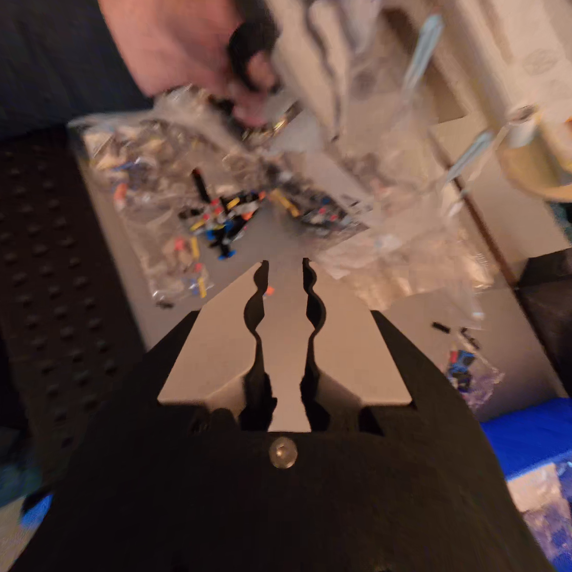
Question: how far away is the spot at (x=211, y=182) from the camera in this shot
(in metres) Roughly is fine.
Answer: about 0.30 m

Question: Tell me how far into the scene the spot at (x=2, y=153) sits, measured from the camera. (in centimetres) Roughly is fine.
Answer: about 24 cm

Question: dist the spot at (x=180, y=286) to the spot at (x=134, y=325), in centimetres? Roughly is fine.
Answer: about 6 cm

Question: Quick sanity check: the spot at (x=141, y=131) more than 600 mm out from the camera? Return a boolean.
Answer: false

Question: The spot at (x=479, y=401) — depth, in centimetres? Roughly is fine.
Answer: about 32 cm

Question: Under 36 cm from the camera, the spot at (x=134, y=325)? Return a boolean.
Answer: true

